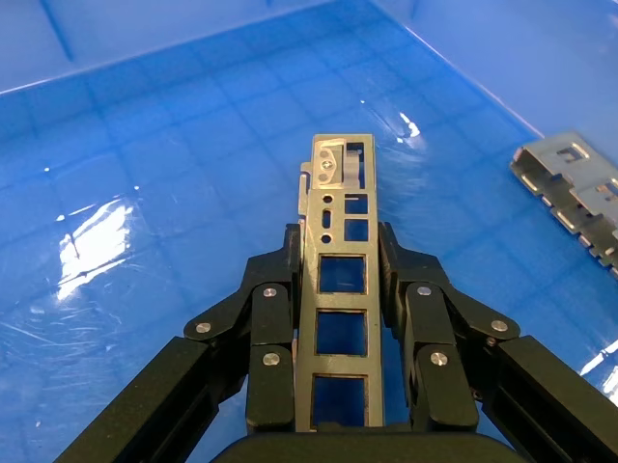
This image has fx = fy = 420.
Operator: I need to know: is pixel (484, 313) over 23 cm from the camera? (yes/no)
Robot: No
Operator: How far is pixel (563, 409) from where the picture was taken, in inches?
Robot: 3.2 in
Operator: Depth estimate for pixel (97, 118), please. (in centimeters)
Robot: 20.3 cm
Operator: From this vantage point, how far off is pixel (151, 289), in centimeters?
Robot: 15.5 cm
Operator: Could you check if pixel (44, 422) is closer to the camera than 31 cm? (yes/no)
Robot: Yes
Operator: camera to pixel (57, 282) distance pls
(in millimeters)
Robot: 156 mm
